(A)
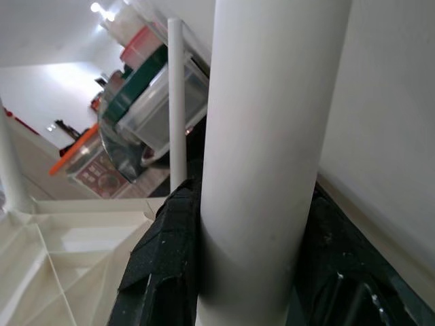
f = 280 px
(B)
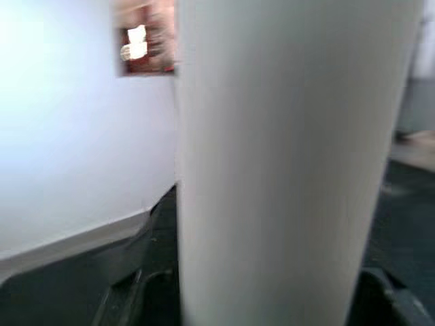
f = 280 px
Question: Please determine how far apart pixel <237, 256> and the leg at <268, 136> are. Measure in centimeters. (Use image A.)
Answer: Approximately 3.0 centimetres.

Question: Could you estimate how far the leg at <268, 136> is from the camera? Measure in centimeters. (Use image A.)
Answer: That's 5.9 centimetres.

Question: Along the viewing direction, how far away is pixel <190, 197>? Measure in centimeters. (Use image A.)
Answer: Roughly 7.9 centimetres.

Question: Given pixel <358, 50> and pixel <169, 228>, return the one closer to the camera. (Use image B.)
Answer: Pixel <358, 50>, it seems.

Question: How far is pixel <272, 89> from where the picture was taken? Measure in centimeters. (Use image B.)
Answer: 4.8 centimetres.

